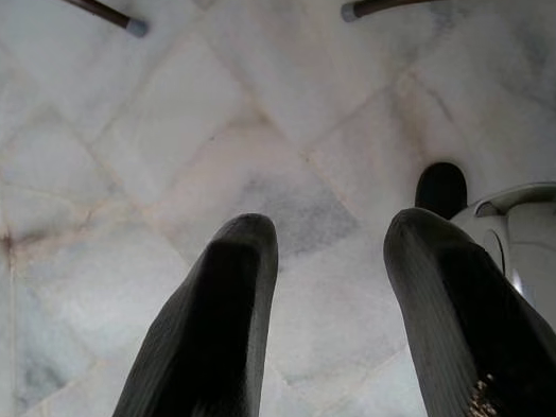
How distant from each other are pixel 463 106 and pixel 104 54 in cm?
60.1

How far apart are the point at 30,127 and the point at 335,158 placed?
0.54 metres

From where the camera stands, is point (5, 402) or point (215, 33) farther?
point (5, 402)

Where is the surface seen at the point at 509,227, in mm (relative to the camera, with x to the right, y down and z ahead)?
(135, 11, 245)

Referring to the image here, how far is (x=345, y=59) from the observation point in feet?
2.20

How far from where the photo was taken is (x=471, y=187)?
643mm

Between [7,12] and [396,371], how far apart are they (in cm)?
92.5

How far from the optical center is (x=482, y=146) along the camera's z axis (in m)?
0.65

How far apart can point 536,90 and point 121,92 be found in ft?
2.19

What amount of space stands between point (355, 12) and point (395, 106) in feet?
0.50

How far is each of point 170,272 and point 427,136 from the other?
1.543 ft

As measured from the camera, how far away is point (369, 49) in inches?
26.27

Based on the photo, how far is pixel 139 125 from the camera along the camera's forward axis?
0.73 metres

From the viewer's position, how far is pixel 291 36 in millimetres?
682

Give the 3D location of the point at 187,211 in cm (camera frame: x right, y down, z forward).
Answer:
(-14.9, 0.5, 72.5)

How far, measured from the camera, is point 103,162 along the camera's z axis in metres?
0.75

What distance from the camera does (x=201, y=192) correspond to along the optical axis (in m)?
0.72

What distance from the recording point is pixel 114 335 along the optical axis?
2.515 ft

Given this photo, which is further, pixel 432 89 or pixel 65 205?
pixel 65 205

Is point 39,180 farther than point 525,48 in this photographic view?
Yes

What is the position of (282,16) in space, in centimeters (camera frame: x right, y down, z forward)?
(0.8, -30.8, 68.7)
